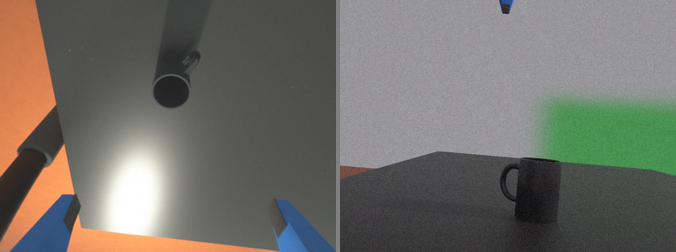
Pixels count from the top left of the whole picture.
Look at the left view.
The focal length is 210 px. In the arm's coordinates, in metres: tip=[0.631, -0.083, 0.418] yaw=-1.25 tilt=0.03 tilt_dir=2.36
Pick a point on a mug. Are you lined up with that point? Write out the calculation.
Mug: at (174, 86)
Going straight down, the gripper lands at: (177, 34)
Offset right in the picture ≈ -0.002 m
Offset up in the picture ≈ -0.097 m
Picture right, in the arm's axes = (cos(yaw), sin(yaw)) = (cos(-1.25), sin(-1.25)) = (0.315, -0.949)
Picture up, in the arm's axes = (-sin(yaw), cos(yaw)) = (0.949, 0.315)
Move = offset right × picture right + offset up × picture up = -0.002 × (0.315, -0.949) + (-0.097) × (0.949, 0.315) = (-0.093, -0.029) m
Target = tip + move = (0.631, -0.083) + (-0.093, -0.029) = (0.538, -0.112) m
Length of the move = √((-0.093)² + (-0.029)²) = 0.097 m
Lined up (within 0.02 m)? 0.097 ≥ 0.02, so no
